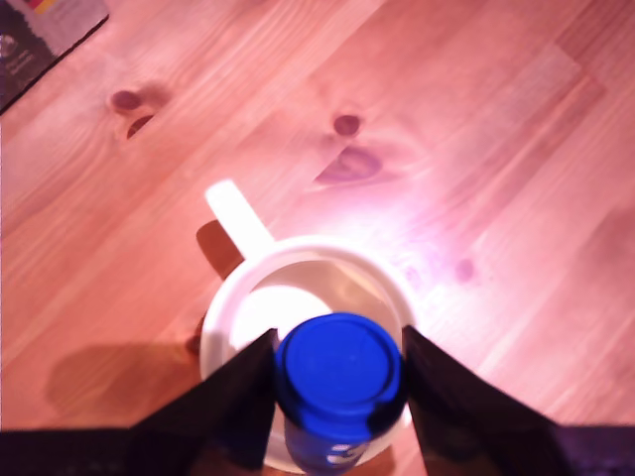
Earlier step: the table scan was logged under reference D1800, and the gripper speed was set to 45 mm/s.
Tell me how far into the scene point [230, 117] sits, measured from the camera. Use m. Number only.

0.268

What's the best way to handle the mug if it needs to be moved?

Take it by its handle and keep it upright so that it doesn't tip over.

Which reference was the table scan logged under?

The table scan was logged under reference D1800.

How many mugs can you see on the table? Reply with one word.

One

What's the range from the camera to the coffee capsule @ [337, 382] (m)? Number only.

0.098

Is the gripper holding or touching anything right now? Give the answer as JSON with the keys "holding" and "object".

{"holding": true, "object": "shiny blue rounded item"}

What is the distance between point [230, 117] and the coffee capsule @ [337, 382], measured point to point (m)? Number only.

0.207

